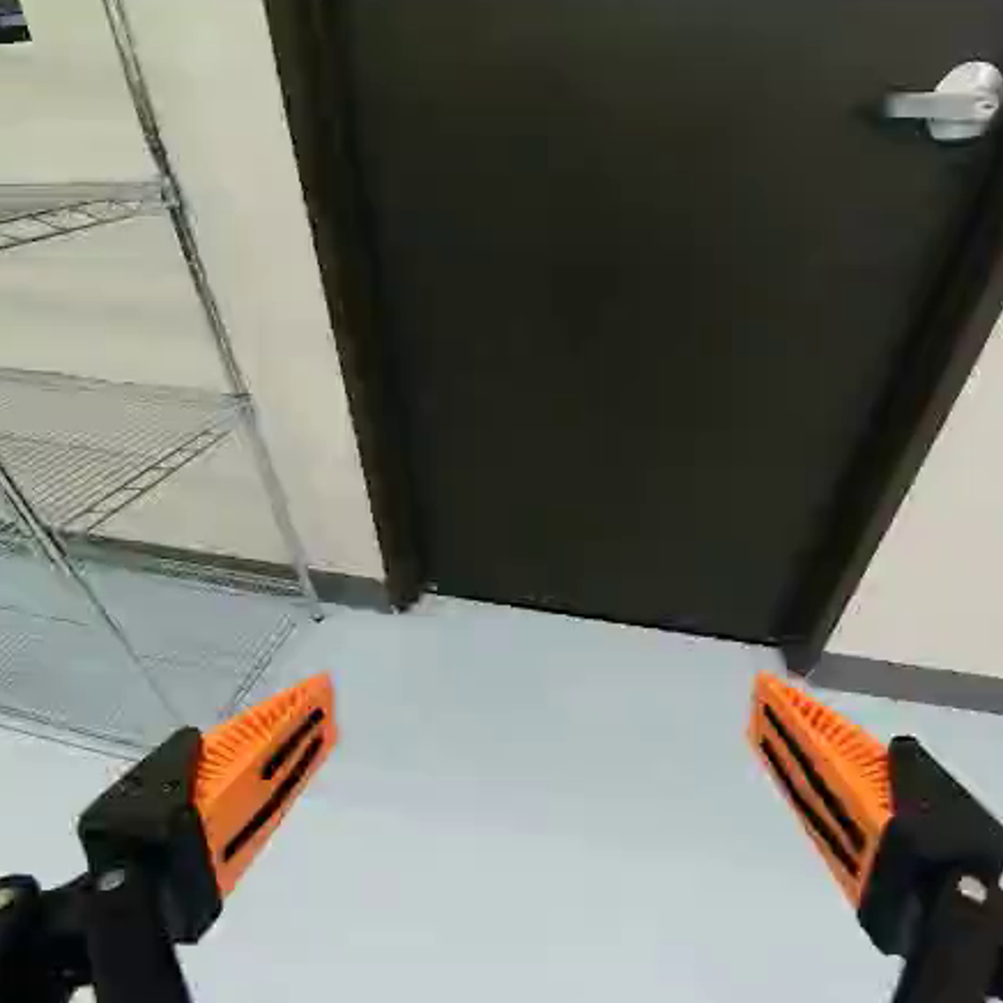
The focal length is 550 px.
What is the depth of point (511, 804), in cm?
102.9
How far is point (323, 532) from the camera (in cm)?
128.8
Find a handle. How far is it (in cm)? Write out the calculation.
Position in the image: (955, 104)
Edges: (938, 83), (961, 140)
Span in the image = sqrt((961 - 938)**2 + (140 - 83)**2) = 61 px
Actual span ~ 7.5 cm
Depth = focal length * actual span / span in the image = 550 * 7.5 / 61 = 67.6 cm
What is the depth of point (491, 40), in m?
0.727
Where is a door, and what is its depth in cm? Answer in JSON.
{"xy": [624, 337], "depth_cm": 93.0}
